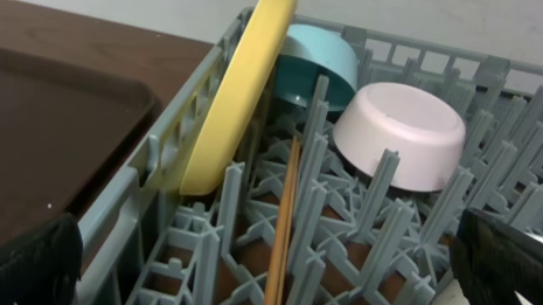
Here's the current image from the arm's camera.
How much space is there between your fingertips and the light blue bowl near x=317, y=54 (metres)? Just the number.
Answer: 0.277
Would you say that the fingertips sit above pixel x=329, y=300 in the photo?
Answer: yes
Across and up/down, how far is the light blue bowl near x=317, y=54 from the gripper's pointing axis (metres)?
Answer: right 0.051 / down 0.032
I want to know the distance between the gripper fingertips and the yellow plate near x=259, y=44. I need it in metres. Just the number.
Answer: 0.154
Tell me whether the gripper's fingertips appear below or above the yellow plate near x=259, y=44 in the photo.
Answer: below
